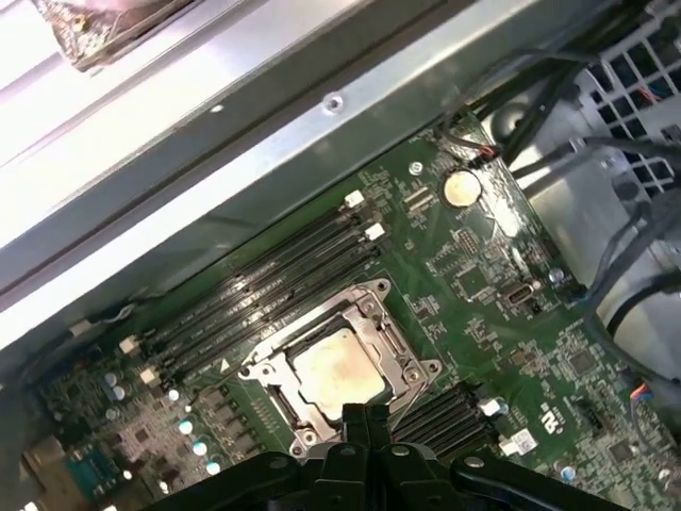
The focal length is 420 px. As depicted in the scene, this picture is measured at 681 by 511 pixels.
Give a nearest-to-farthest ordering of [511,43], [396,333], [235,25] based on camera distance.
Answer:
[511,43] → [396,333] → [235,25]

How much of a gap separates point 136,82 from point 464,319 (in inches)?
9.79

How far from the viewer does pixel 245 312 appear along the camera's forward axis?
0.243m

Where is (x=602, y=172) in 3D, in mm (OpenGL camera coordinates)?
(158, 52, -249)

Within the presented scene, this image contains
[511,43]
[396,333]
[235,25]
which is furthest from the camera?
[235,25]

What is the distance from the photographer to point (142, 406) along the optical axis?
0.248 meters

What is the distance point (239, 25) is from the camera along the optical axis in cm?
26.2

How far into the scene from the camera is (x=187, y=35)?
0.262 m

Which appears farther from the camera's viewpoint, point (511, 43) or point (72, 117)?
point (72, 117)

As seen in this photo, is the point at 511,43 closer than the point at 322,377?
Yes

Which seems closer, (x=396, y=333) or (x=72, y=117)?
(x=396, y=333)

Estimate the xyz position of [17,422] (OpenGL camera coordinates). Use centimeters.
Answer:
(-15.4, -7.8, -20.1)

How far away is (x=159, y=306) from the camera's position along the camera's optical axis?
0.802ft

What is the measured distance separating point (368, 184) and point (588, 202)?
0.134 meters

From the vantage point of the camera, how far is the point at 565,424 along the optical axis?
244mm

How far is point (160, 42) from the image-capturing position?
0.860ft

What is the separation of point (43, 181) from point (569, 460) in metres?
0.368

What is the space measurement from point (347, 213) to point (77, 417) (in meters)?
0.201

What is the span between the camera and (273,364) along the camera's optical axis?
9.35 inches

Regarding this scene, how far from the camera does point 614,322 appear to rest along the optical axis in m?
0.244

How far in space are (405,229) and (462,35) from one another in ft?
0.503

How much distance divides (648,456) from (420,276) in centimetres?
17.0

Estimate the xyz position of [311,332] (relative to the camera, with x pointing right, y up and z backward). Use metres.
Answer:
(-0.015, -0.041, -0.239)
